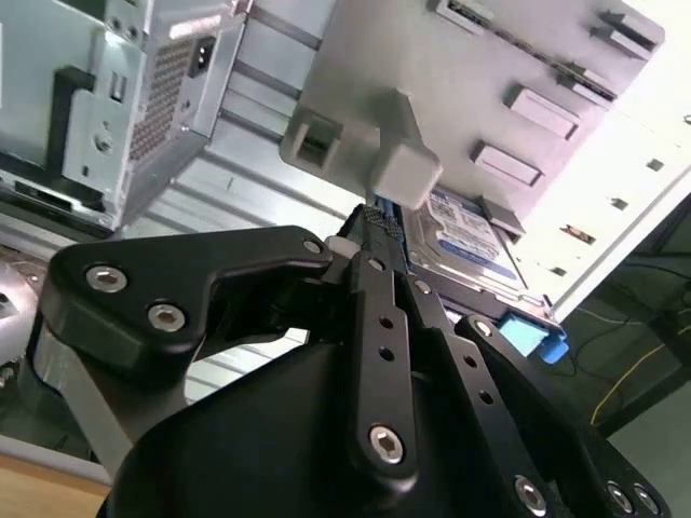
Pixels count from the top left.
Compared with pixel (571, 82), pixel (245, 177) is farther from the lens by 75 millimeters.
The estimated distance from pixel (672, 172) to pixel (615, 308) is 1246 millimeters.
The distance from the camera to pixel (510, 80) is 314 millimeters.
With pixel (293, 277) set to zero depth, pixel (313, 222) sits at 291 millimeters.
